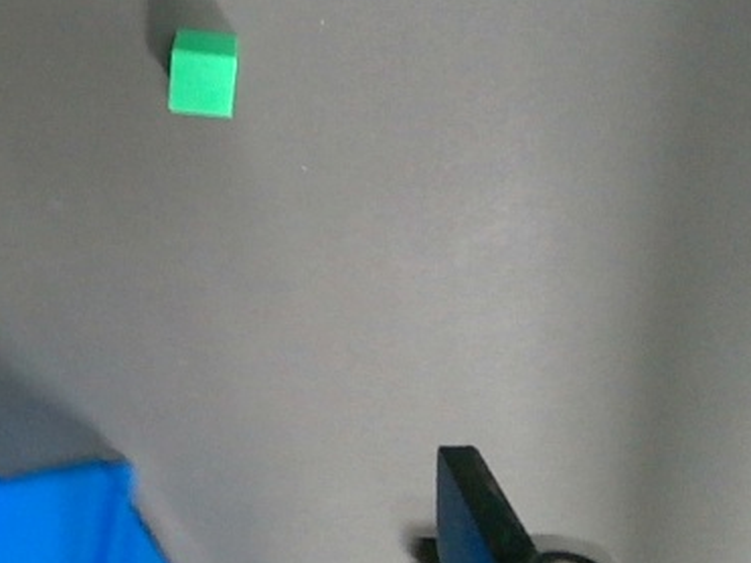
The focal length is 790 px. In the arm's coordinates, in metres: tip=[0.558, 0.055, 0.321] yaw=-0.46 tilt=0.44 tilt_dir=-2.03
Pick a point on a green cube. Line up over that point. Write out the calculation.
Green cube: pixel (205, 57)
Spot straight below the gripper: (235, 21)
Error right in the image ≈ -0.016 m
Error up in the image ≈ -0.010 m
Image right, in the arm's axes = (cos(yaw), sin(yaw)) = (cos(-0.46), sin(-0.46)) = (0.896, -0.444)
Image up, in the arm's axes = (-sin(yaw), cos(yaw)) = (0.444, 0.896)
Move = error right × image right + error up × image up = -0.016 × (0.896, -0.444) + (-0.010) × (0.444, 0.896) = (-0.019, -0.002) m
Goal = tip + move = (0.558, 0.055) + (-0.019, -0.002) = (0.539, 0.053) m
Length of the move = √((-0.019)² + (-0.002)²) = 0.019 m
Lined up before the move (within 0.02 m)? 0.019 < 0.02, so yes
